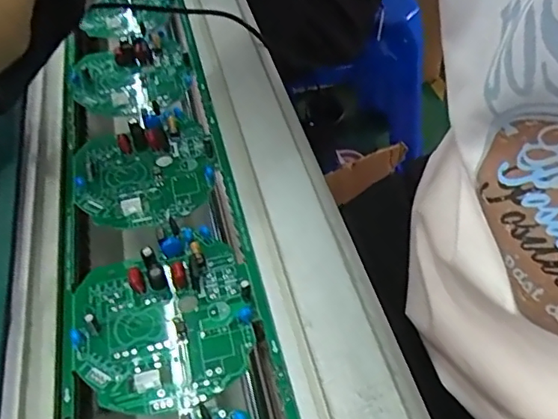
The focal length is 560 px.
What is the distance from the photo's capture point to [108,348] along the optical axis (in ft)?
0.830

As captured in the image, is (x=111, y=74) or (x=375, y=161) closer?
(x=111, y=74)

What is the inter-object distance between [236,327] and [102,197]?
0.116 m

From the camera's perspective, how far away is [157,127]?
35.1 centimetres

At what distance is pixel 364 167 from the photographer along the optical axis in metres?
1.007

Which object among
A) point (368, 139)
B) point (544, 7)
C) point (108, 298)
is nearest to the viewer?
point (544, 7)

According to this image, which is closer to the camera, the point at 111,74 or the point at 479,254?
the point at 479,254

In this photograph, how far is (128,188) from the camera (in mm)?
321

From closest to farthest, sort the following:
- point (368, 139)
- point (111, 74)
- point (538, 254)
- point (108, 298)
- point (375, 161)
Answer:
point (538, 254)
point (108, 298)
point (111, 74)
point (375, 161)
point (368, 139)

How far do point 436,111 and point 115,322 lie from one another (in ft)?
4.678

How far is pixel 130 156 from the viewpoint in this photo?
0.338 metres

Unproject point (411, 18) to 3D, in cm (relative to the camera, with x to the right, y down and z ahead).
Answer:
(23.3, -33.6, 99.2)

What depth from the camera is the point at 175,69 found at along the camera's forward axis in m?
0.402

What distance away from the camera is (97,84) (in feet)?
1.278

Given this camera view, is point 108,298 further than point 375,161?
No

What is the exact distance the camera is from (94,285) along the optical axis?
275 millimetres

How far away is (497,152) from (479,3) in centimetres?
7.5

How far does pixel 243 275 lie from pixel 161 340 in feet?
0.165

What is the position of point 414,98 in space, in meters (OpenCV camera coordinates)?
(0.268, -0.219, 1.113)

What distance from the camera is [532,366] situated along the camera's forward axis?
0.937ft

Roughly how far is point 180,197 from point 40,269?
0.081 meters

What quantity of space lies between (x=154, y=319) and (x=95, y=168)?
11.4 centimetres

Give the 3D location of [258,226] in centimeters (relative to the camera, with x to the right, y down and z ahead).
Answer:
(-1.1, 0.9, 29.0)
